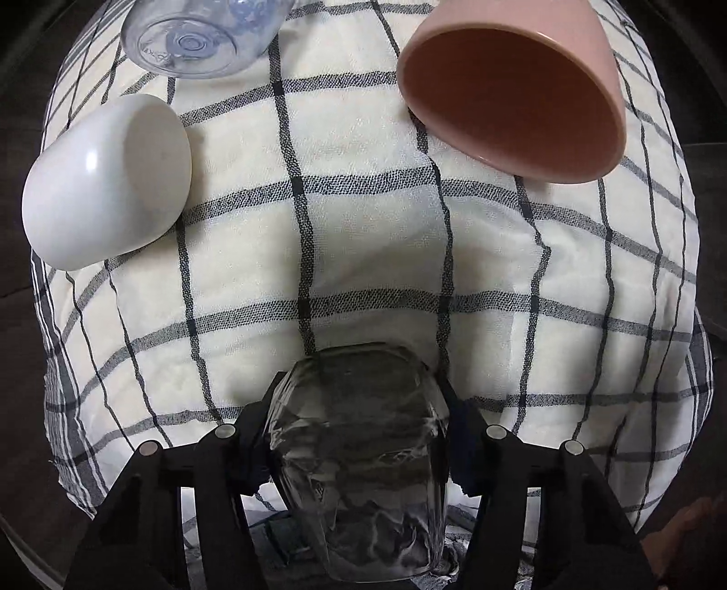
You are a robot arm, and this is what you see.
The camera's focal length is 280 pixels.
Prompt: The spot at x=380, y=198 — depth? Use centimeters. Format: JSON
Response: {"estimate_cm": 9.0}

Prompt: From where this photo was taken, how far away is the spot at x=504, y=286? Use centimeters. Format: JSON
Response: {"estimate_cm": 9.6}

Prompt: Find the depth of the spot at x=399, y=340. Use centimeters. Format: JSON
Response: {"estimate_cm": 10.3}

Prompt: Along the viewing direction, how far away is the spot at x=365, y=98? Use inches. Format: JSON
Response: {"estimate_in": 3.2}

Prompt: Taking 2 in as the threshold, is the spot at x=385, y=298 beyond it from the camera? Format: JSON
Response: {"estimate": true}

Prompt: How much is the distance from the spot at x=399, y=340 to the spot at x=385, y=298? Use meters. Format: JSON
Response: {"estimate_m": 0.017}

